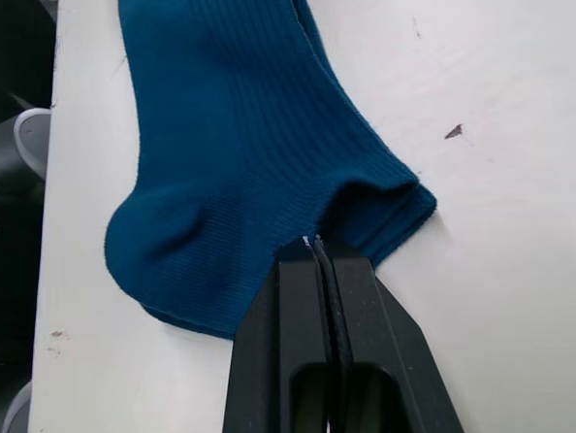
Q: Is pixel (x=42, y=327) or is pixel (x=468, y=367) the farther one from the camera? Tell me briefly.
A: Pixel (x=42, y=327) is the farther one.
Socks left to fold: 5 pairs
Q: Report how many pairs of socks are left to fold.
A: There are 5 pairs of socks left to fold.
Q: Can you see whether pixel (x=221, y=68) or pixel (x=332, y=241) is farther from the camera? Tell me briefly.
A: Pixel (x=221, y=68) is farther.
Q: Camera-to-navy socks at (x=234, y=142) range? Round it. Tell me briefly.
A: Maybe 13 centimetres.
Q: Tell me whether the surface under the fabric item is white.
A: Yes, the surface is white.
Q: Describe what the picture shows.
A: A black gripper is at a pair of blue ribbed socks lying on a white surface with a few dark marks.
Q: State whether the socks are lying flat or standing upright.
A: The socks are lying flat.
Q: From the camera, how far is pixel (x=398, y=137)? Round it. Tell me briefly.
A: Roughly 12 centimetres from the viewpoint.
